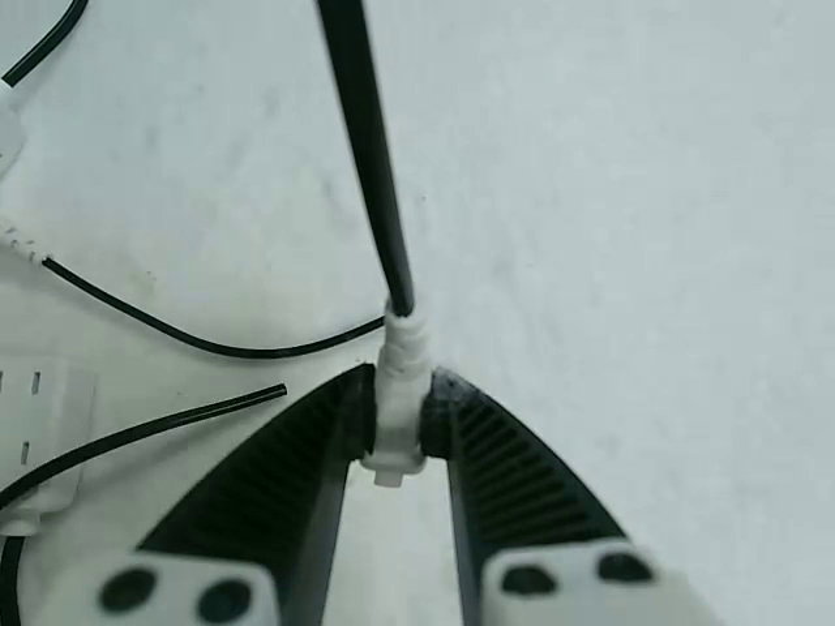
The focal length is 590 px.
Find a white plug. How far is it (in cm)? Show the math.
Location: (402, 342)
Edges: (376, 391), (424, 398)
Span in the image = sqrt((424 - 376)**2 + (398 - 391)**2) = 49 px
Real span ~ 1.0 cm
Depth = focal length * real span / span in the image = 590 * 1.0 / 49 = 12.0 cm
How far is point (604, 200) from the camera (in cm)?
21.9
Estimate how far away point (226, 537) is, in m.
0.084
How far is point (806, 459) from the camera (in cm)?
19.7
